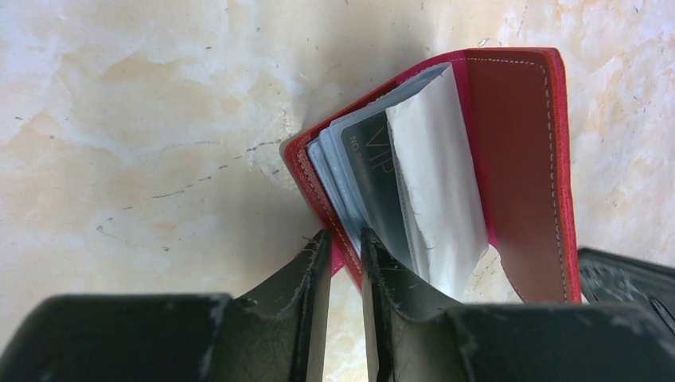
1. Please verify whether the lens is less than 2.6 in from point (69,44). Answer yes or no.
no
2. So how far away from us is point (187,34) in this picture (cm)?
11.0 cm
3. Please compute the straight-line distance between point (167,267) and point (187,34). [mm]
81 mm
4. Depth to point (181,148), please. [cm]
11.8 cm
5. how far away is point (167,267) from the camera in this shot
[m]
0.125 m
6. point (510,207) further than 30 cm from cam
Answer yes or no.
no
